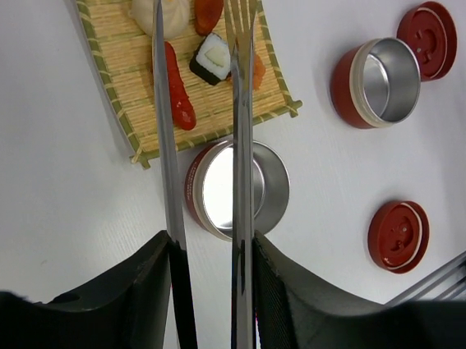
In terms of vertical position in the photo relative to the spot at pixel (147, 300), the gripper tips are further up.
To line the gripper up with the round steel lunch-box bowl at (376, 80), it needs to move 243 mm right.
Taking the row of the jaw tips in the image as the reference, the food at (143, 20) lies above it.
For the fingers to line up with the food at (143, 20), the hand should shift 69 mm left.
